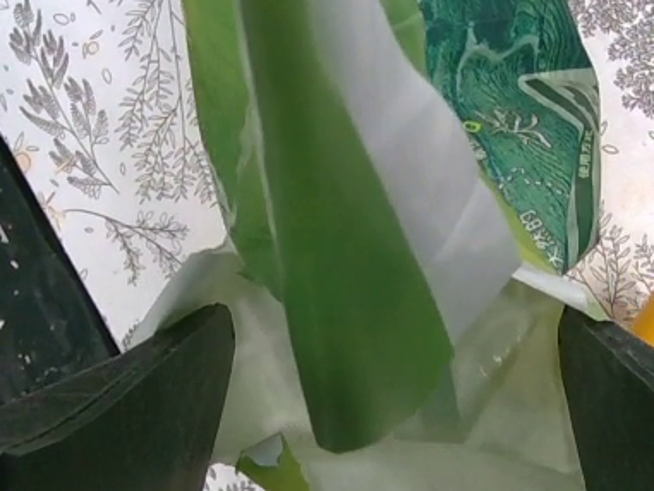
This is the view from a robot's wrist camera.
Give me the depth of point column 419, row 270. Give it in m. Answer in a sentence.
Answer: In camera coordinates, point column 419, row 270 has a depth of 0.106 m.
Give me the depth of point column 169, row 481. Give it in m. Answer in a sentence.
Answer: In camera coordinates, point column 169, row 481 has a depth of 0.116 m.
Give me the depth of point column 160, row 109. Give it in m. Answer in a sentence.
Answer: In camera coordinates, point column 160, row 109 has a depth of 0.333 m.
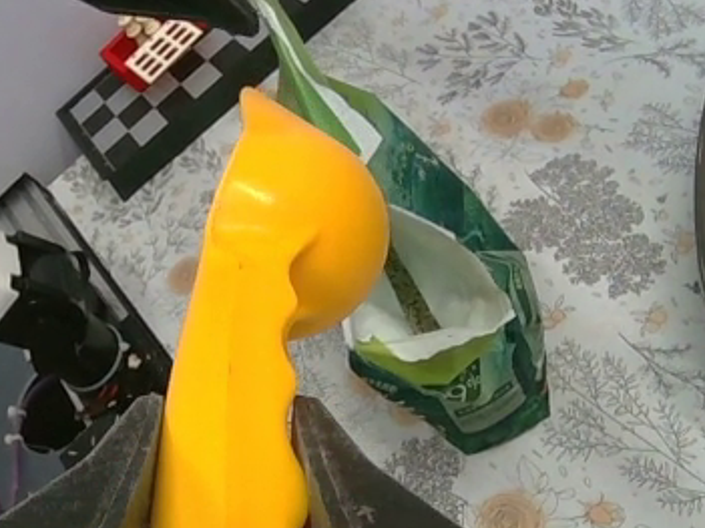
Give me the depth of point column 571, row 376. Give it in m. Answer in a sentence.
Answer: In camera coordinates, point column 571, row 376 has a depth of 0.533 m.
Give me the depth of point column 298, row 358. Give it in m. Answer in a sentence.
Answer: In camera coordinates, point column 298, row 358 has a depth of 0.616 m.
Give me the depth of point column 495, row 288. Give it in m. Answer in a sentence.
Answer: In camera coordinates, point column 495, row 288 has a depth of 0.375 m.
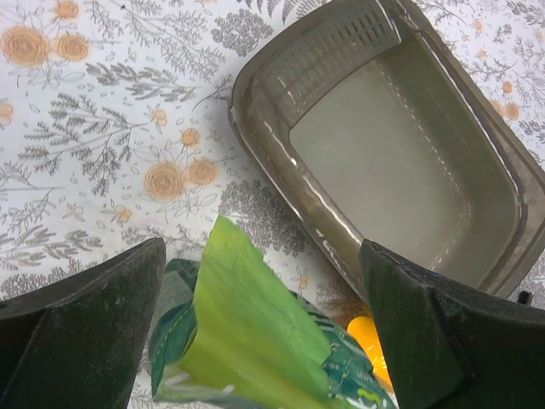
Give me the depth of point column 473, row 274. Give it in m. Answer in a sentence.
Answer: In camera coordinates, point column 473, row 274 has a depth of 0.389 m.
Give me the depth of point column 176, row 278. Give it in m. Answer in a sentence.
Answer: In camera coordinates, point column 176, row 278 has a depth of 0.286 m.
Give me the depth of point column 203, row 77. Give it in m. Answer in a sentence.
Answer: In camera coordinates, point column 203, row 77 has a depth of 0.369 m.
